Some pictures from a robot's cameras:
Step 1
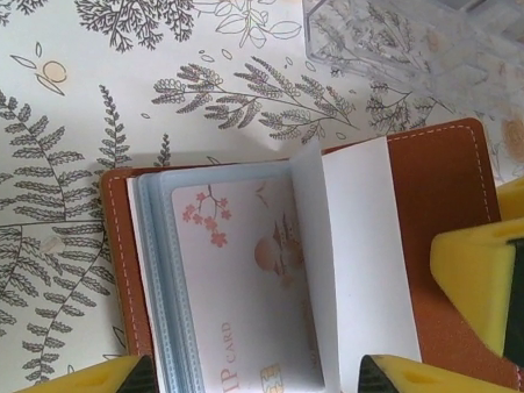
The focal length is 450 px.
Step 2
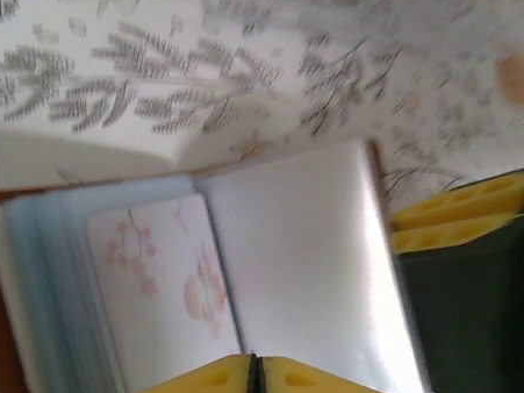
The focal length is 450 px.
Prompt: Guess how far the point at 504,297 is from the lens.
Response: 10.7 cm

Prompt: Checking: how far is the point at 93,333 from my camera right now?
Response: 11.4 cm

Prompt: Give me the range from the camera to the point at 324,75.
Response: 19.5 cm

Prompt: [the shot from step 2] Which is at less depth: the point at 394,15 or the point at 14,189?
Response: the point at 14,189

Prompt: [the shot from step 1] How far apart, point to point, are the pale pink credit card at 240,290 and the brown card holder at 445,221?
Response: 8.1 cm

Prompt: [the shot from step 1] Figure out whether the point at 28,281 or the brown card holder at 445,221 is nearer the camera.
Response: the point at 28,281

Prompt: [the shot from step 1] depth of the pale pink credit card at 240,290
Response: 14.9 cm

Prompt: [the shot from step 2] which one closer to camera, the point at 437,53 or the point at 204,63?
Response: the point at 204,63

